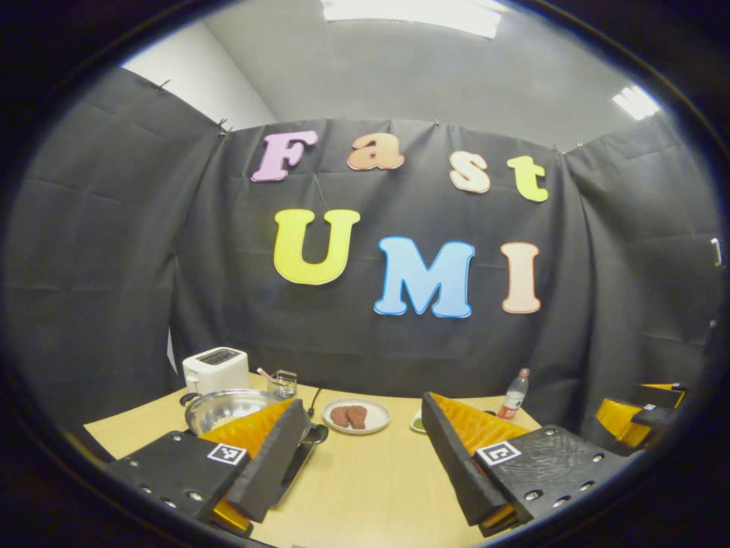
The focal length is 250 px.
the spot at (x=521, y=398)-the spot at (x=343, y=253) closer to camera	the spot at (x=521, y=398)
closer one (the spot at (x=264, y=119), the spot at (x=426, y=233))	the spot at (x=426, y=233)
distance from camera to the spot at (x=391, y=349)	90.5 centimeters
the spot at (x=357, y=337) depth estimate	91.8 centimeters
